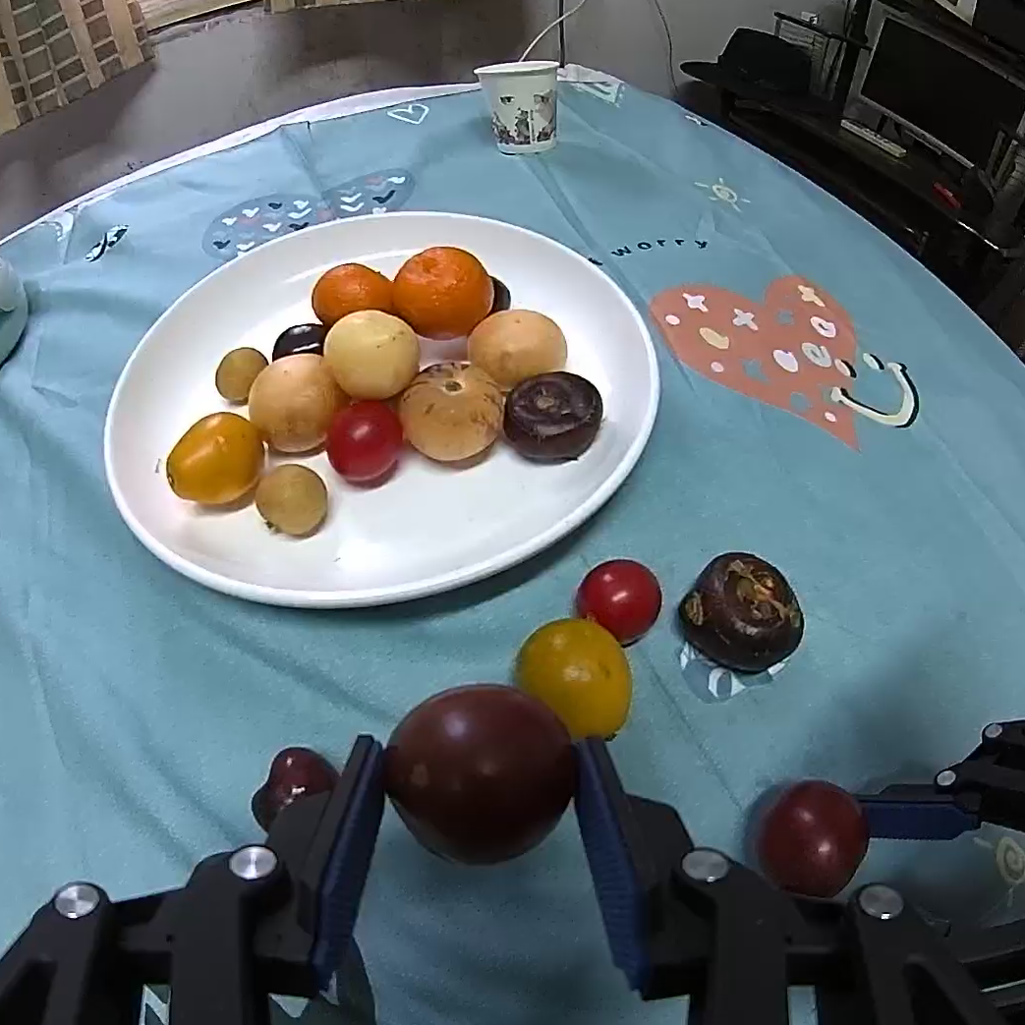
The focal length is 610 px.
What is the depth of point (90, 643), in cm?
21.5
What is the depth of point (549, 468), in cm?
24.7
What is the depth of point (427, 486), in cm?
24.5
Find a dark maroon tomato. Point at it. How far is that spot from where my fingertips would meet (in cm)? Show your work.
Where the fingertips would meet: pixel (474, 753), depth ≈ 13.1 cm
Dark maroon tomato: pixel (483, 789), depth ≈ 10.7 cm
Ahead = object depth - fingertip depth = 10.7 - 13.1 = -2.4 cm
Right of the fingertips ≈ 0.2 cm
Down from the fingertips ≈ 0.1 cm
Total distance = sqrt(ahead^2 + right^2 + down^2) = sqrt((-2.4)^2 + 0.2^2 + 0.1^2) = 2.4 cm
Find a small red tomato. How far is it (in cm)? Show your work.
Position in the image: (617, 599)
Edge pixels: (587, 574), (656, 620)
Size in pixels = sqrt((656 - 587)^2 + (620 - 574)^2) = 83 px
Real size ≈ 2.9 cm
Distance from the camera = focal length * real size / size in pixels = 610 * 2.9 / 83 = 21.3 cm
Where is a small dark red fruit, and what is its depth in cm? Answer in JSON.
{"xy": [293, 779], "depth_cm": 17.5}
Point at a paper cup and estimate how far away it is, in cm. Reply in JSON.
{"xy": [519, 106], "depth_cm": 37.5}
